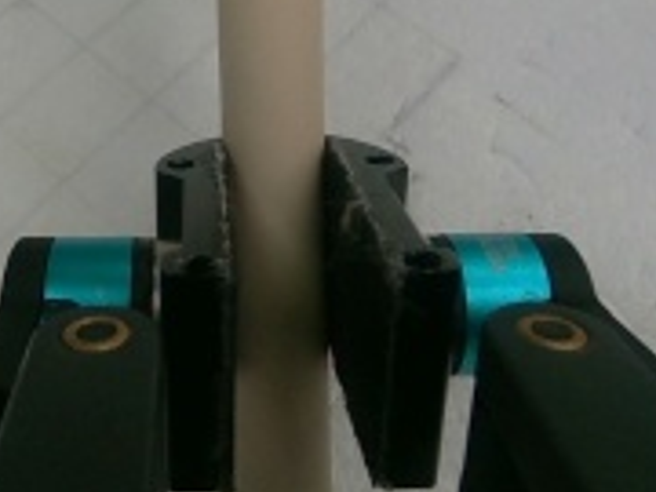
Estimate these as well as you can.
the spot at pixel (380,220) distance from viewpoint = 8.6 centimeters
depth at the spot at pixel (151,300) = 8.2 centimeters
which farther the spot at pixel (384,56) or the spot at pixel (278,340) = the spot at pixel (384,56)
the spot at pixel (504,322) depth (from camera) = 7.5 centimeters
